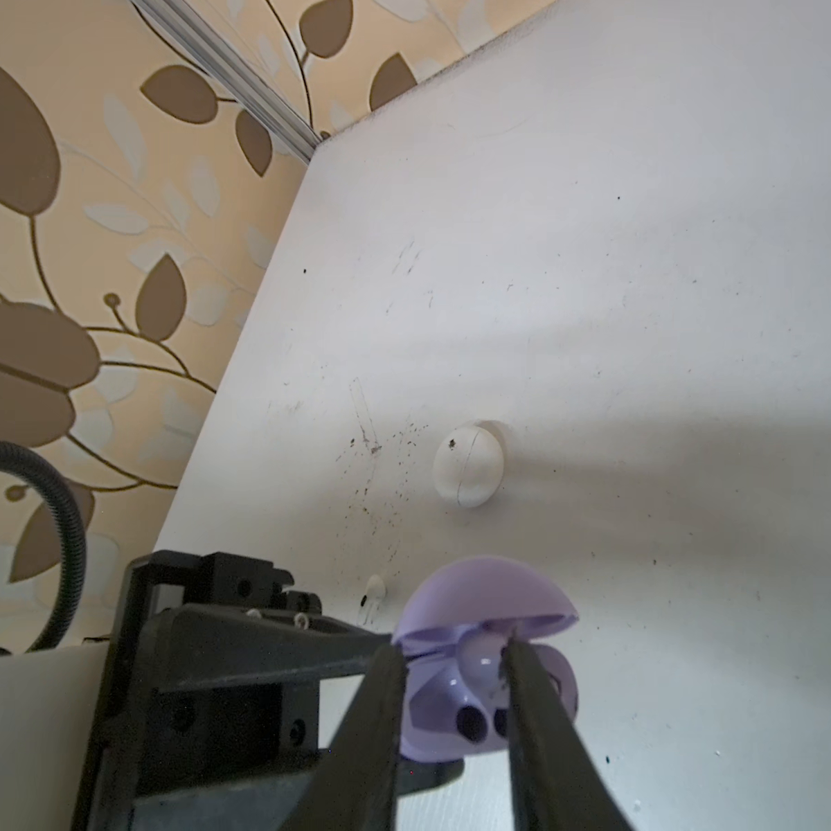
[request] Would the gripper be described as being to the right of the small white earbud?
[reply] Yes
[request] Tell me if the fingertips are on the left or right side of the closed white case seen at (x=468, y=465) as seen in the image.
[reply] Left
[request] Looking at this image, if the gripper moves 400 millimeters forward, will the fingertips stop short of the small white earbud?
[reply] No
